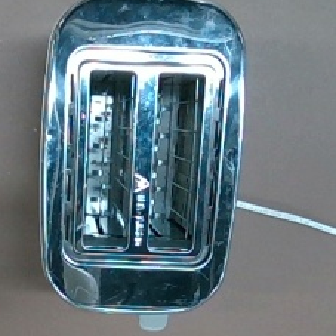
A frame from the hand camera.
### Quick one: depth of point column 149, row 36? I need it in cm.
43.5

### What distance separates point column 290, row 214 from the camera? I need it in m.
0.657

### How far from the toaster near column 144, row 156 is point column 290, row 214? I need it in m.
0.263

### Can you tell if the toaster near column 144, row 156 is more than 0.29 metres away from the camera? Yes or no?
yes

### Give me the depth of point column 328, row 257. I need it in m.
0.668

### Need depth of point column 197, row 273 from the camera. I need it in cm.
45.9

